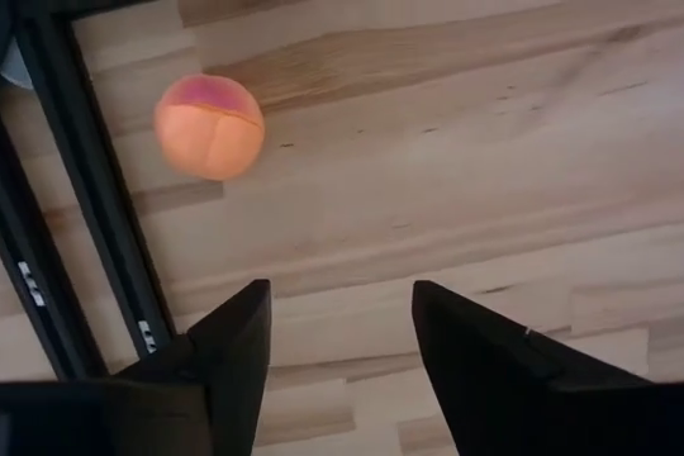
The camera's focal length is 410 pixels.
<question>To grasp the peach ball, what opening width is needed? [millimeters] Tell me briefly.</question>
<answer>The peach ball: about 51 millimeters.</answer>
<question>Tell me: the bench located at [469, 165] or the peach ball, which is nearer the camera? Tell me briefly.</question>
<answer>The peach ball is closer to the camera.</answer>
